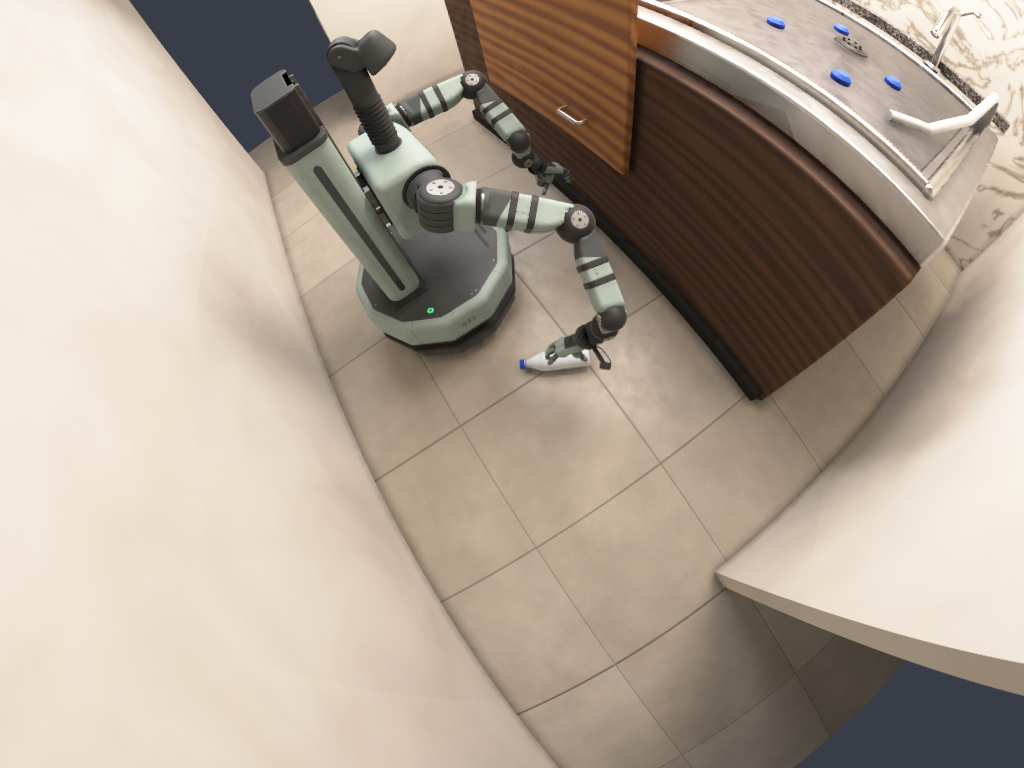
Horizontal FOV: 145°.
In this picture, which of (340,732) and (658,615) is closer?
(340,732)

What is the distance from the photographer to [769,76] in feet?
1.70

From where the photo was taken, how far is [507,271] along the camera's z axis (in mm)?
1188

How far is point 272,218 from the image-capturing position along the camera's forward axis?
175.0 cm

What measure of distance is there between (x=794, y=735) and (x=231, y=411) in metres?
1.93

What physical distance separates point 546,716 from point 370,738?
729 mm

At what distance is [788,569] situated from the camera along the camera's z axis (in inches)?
26.94

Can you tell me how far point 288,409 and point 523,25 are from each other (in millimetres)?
1323

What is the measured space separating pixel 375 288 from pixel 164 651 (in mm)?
1124

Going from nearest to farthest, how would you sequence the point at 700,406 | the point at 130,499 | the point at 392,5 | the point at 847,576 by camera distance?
the point at 130,499
the point at 847,576
the point at 700,406
the point at 392,5

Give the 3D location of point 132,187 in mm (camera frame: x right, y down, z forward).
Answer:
(-954, -494, 607)

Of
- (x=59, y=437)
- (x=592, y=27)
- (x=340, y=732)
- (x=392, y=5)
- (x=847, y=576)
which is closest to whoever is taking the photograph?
(x=59, y=437)

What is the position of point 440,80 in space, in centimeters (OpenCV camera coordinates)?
(-44.5, -189.1, 200.0)

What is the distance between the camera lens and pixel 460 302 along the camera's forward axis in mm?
1144

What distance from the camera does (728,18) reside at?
23.97 inches

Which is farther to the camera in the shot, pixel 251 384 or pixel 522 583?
pixel 522 583

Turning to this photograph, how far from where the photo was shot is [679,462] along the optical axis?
1142mm

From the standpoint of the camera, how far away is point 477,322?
1211 millimetres

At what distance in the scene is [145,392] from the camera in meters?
0.48

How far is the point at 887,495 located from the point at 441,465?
122.9cm

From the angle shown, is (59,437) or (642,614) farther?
(642,614)

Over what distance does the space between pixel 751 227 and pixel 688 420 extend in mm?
623

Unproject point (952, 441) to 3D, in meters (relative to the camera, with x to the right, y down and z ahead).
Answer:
(0.905, 0.118, 0.466)
